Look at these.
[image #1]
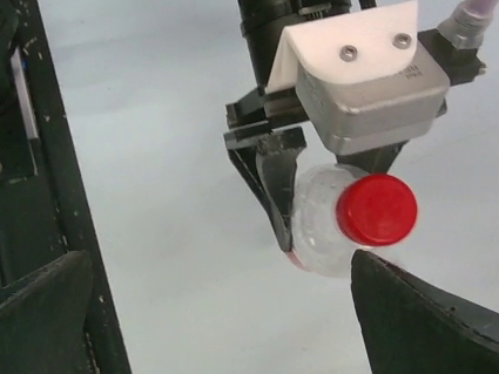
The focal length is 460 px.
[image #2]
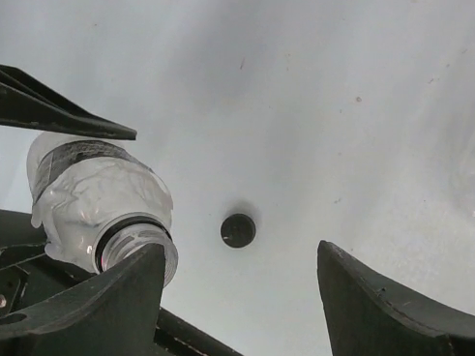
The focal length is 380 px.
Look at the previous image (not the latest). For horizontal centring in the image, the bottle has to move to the left.
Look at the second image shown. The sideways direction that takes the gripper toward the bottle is left.
